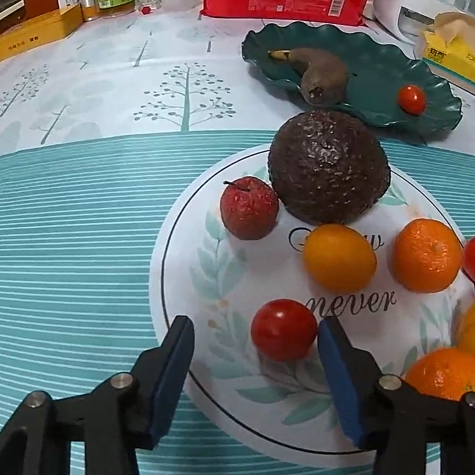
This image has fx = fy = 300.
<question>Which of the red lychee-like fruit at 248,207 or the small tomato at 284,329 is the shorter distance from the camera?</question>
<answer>The small tomato</answer>
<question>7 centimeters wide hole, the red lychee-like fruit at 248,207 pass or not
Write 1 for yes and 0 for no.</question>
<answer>1</answer>
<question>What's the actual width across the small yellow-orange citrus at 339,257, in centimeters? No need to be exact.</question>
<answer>Approximately 4 centimeters</answer>
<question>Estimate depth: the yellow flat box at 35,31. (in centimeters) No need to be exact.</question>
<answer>Approximately 33 centimeters</answer>
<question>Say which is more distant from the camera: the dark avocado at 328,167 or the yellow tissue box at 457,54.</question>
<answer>The yellow tissue box</answer>
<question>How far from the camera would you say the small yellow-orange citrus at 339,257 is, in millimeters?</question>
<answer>Approximately 132 millimeters</answer>
